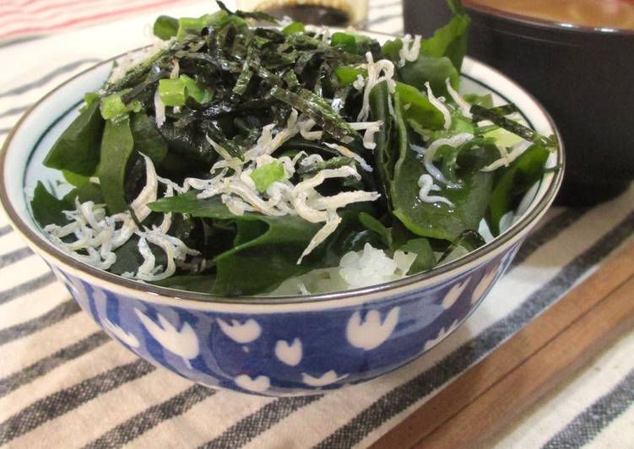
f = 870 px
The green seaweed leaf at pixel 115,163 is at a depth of 214mm.
